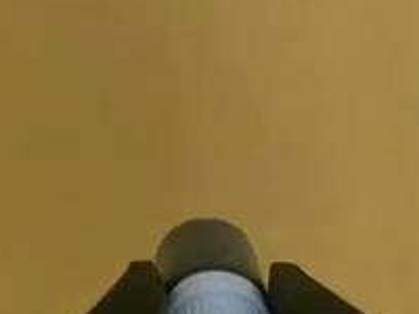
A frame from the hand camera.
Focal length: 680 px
Judging by eye, point (13,22) is 14.2 cm from the camera.
The distance from the camera to point (110,74) comes out to 14.7 cm.
Seen from the camera, point (13,277) lies at a depth of 15.5 cm.
Judging by eye, point (298,91) is 15.5 cm from the camera.
The real-world distance between point (298,91) and point (110,74) is approximately 4.2 cm.
